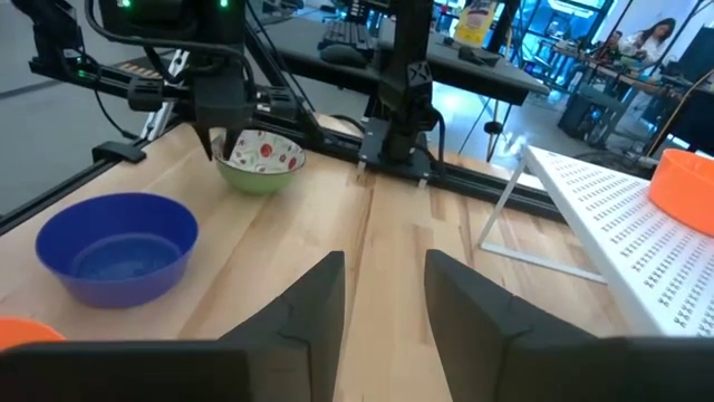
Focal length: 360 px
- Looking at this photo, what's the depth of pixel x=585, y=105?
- 404.0 cm from the camera.
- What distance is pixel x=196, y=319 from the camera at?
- Approximately 31.1 cm.
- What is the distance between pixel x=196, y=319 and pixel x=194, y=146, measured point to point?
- It's about 31.5 cm.
